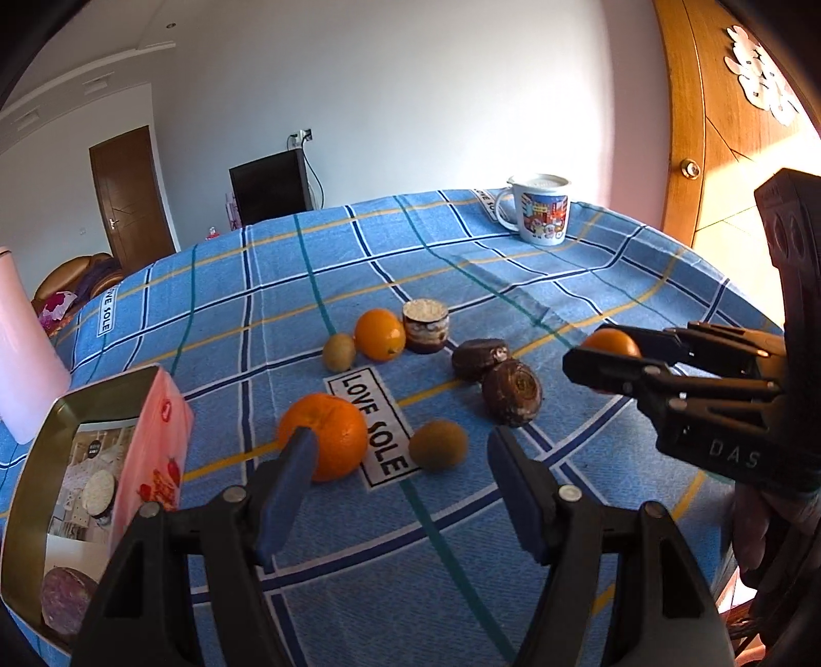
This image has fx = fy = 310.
> Suppose this photo were printed on window glass so it reads correctly from indoors. Seen from indoors, is the printed mug seen at column 540, row 195 to the right or left of the large orange seen at column 337, row 422?
right
> With a barrier placed midway between the printed mug seen at column 540, row 195 and the large orange seen at column 337, row 422, which side of it in the image, left or right, would the arm reach to grab the printed mug seen at column 540, row 195?
right
> Would a depth camera at this viewpoint give the large orange seen at column 337, row 422 a lesser depth reading than the printed mug seen at column 540, row 195?
yes
